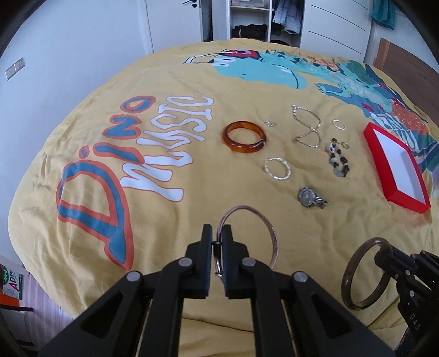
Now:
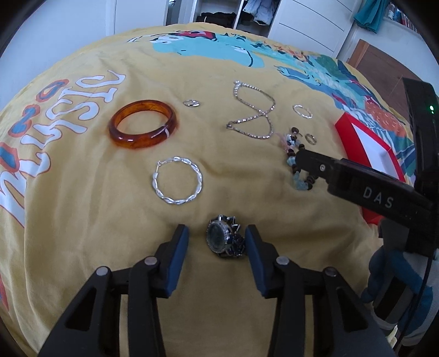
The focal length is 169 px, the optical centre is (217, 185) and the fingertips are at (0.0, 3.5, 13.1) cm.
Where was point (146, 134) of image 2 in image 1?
[253, 144]
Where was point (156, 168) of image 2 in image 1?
[265, 163]
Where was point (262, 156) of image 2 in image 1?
[317, 158]
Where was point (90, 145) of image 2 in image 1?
[217, 149]
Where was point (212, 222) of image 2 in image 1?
[304, 189]
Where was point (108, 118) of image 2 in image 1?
[219, 132]
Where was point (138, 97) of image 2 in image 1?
[234, 117]
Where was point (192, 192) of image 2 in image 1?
[285, 174]
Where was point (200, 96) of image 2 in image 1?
[273, 118]
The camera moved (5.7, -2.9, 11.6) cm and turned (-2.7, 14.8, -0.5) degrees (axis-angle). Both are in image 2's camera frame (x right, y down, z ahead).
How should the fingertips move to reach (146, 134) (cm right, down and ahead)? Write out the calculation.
Same point in image 1: (253, 144)
Lens distortion: too large to triangulate
Depth by eye ~ 14.0 cm
Right of the camera ~ -6.5 cm
Down from the camera ~ -4.6 cm
Offset = (right, down, depth) - fingertips = (-6.5, -4.6, 14.0) - (0.0, 3.5, 13.1) = (-6.5, -8.1, 0.9) cm
Would the fingertips close on that exact spot? no
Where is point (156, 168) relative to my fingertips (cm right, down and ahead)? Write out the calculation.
Same point in image 1: (265, 163)
Lens distortion: too large to triangulate
Depth by eye ~ 12.9 cm
Right of the camera ~ -4.9 cm
Down from the camera ~ -1.3 cm
Offset = (right, down, depth) - fingertips = (-4.9, -1.3, 12.9) - (0.0, 3.5, 13.1) = (-4.9, -4.8, -0.2) cm
Would the fingertips close on that exact spot? no
